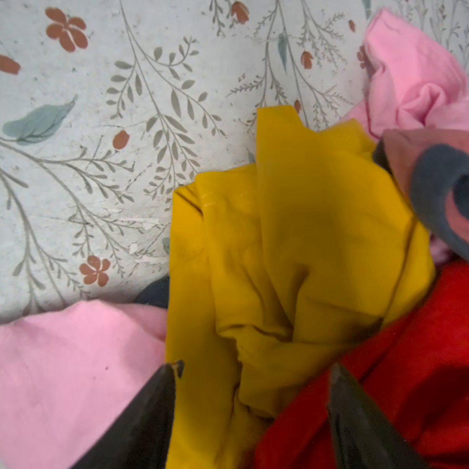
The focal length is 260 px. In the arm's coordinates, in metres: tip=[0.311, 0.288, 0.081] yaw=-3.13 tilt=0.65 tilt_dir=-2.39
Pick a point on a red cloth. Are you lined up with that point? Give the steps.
Red cloth: at (440, 345)
Where the gripper would land, going straight down: (208, 331)
Gap right in the image ≈ 0.086 m
Gap up in the image ≈ 0.000 m
Image right, in the arm's axes = (cos(yaw), sin(yaw)) = (cos(-3.13), sin(-3.13)) = (-1.000, -0.012)
Image up, in the arm's axes = (-sin(yaw), cos(yaw)) = (0.012, -1.000)
Move = gap right * image right + gap up * image up = 0.086 * (-1.000, -0.012) + 0.000 * (0.012, -1.000) = (-0.086, -0.001) m
Target = tip + move = (0.311, 0.288) + (-0.086, -0.001) = (0.225, 0.287) m
Length of the move = sqrt((-0.086)^2 + (-0.001)^2) = 0.086 m
Lined up (within 0.02 m)? 0.086 >= 0.02, so no
